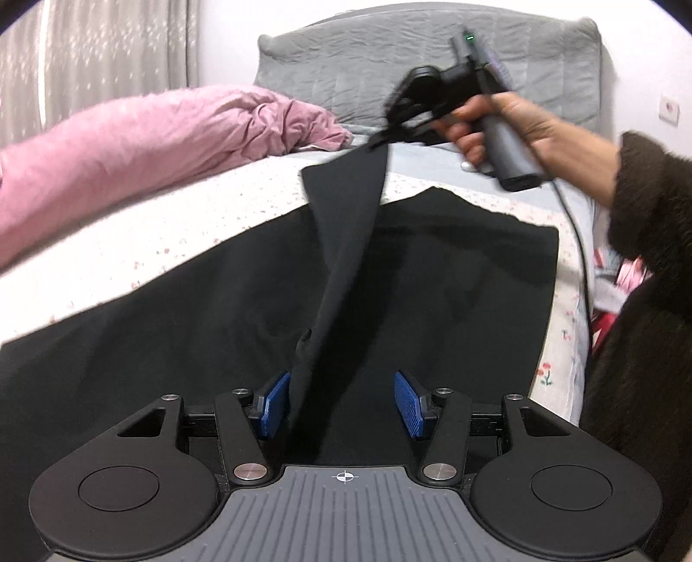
farther from camera: point (184, 194) or point (485, 276)?
point (184, 194)
farther from camera: point (542, 78) or point (102, 259)?
point (542, 78)
farther from camera: point (192, 290) or point (367, 59)?
point (367, 59)
What distance separates point (460, 309) from the camera (centimetres)?
22.3 cm
